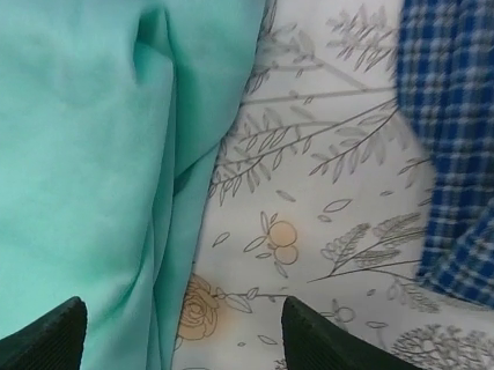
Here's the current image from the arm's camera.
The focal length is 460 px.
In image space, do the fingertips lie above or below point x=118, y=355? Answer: above
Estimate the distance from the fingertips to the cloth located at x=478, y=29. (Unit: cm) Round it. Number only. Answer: 12
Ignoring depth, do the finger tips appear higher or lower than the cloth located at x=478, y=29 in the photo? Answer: lower
